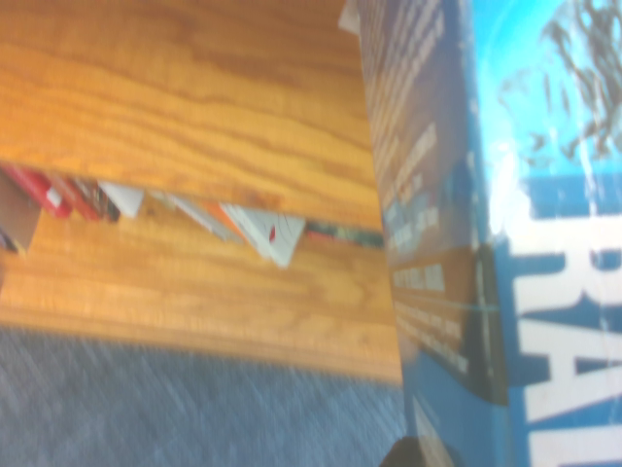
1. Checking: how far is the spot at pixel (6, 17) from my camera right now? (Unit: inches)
The spot at pixel (6, 17) sits about 24.8 inches away.
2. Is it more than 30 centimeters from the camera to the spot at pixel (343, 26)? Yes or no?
Yes
